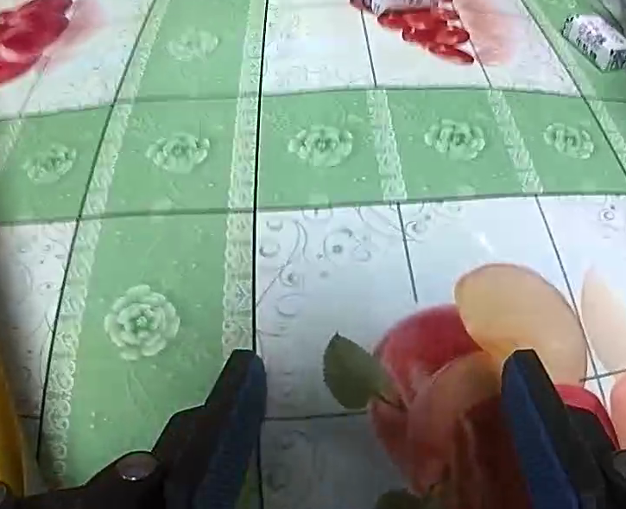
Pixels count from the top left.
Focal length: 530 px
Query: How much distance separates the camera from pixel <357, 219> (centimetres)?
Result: About 17 cm.
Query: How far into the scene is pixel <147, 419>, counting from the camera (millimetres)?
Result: About 131 mm from the camera.
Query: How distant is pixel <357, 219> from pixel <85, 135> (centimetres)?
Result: Best guess: 11 cm.
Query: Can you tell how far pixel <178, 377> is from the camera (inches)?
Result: About 5 in from the camera.
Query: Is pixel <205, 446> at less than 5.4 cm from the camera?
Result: nope
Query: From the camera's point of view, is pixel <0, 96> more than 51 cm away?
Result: nope
